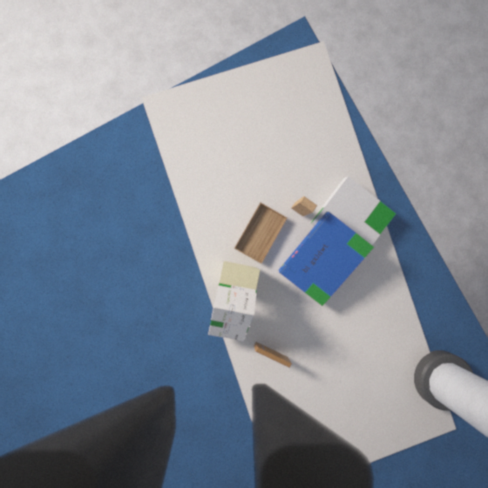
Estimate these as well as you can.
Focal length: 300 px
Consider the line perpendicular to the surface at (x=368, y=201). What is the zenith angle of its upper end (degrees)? 0°
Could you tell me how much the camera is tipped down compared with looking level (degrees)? 87°
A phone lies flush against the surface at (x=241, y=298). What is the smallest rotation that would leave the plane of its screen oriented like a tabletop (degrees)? 43°
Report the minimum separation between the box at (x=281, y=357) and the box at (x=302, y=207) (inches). 8.4 inches
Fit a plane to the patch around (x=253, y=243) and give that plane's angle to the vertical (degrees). 90°
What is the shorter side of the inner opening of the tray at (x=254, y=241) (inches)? 1.8 inches
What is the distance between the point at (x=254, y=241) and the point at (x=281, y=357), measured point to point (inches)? 7.2 inches
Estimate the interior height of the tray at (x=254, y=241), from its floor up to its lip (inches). 0.3 inches
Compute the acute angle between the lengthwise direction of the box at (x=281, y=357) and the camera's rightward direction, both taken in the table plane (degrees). 26°
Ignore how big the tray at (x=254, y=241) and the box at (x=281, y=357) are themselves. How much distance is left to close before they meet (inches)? 4.9 inches
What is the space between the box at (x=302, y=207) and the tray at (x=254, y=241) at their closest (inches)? 0.7 inches
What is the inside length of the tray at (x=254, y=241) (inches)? 3.2 inches
